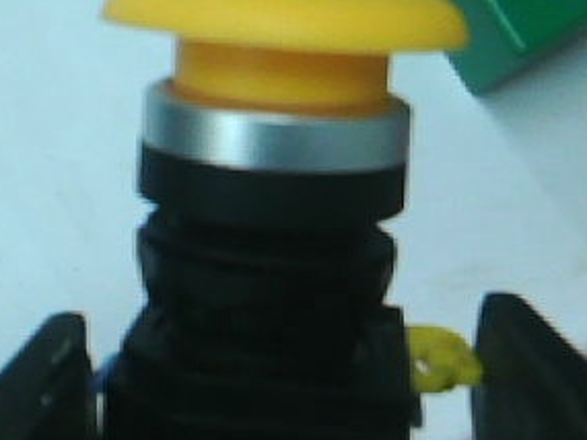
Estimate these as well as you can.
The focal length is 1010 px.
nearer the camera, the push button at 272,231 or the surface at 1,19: The push button at 272,231.
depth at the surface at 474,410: 114 millimeters.
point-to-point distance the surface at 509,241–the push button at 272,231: 261 millimeters.
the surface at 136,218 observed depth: 329 millimeters.
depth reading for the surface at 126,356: 101 millimeters.
